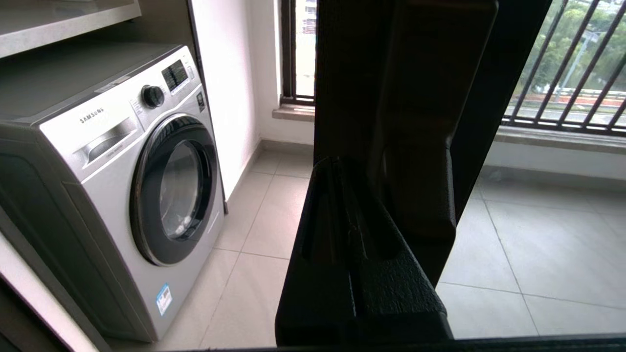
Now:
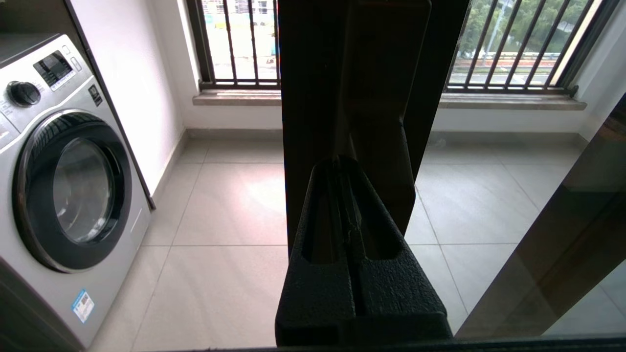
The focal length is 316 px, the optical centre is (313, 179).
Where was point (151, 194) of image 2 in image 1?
[226, 199]
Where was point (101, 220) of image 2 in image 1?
[188, 218]
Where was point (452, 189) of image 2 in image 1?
[537, 234]
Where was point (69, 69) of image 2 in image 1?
[186, 77]
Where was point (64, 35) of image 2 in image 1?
[185, 46]
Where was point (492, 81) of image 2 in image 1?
[591, 120]
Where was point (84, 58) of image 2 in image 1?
[196, 67]
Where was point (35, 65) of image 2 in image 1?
[163, 72]
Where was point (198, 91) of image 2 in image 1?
[278, 105]
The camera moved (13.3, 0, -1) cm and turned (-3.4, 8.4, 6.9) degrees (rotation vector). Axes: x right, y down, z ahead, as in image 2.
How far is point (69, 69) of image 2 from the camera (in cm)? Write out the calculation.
Match in image 1: (186, 77)
Lens distortion: small
Without the rotation = (186, 77) rotated by (3.4, -8.4, -6.9) degrees = (111, 68)
Shift in x = 111 - 69 = 42 px
Pixels from centre = 111 - 313 = -202 px
Depth = (focal length × move right - pixels from centre × move ahead) / shift = (316 × 13.3 - (-202) × (-1)) / 42 = (4202.8 - 202) / 42 = 4000.8 / 42 = 95.3 cm
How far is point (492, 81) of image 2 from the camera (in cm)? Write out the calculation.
Match in image 1: (591, 120)
Lens distortion: too large to triangulate
Depth ≈ 199.7 cm
